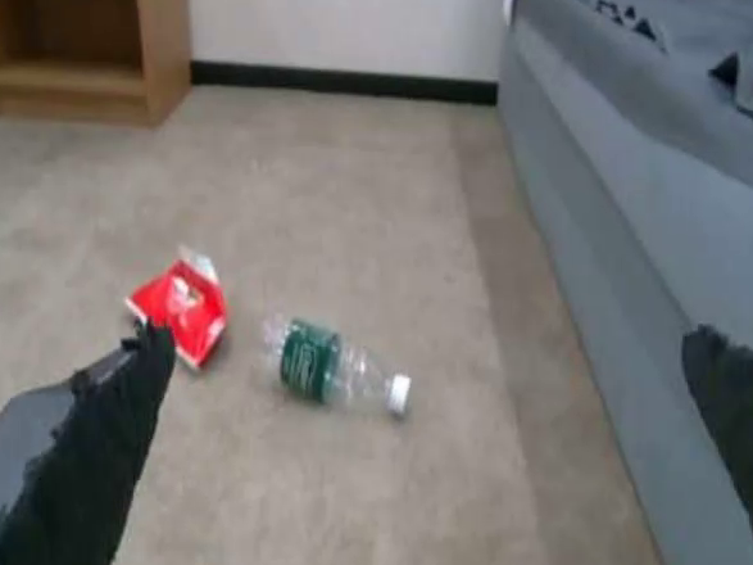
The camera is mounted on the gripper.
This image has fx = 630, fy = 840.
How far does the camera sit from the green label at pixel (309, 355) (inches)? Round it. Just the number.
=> 28
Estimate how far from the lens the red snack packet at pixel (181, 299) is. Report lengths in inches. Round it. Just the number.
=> 31
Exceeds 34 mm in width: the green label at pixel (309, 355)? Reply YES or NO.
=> YES.
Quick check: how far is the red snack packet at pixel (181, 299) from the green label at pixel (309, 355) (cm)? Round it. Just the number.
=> 20
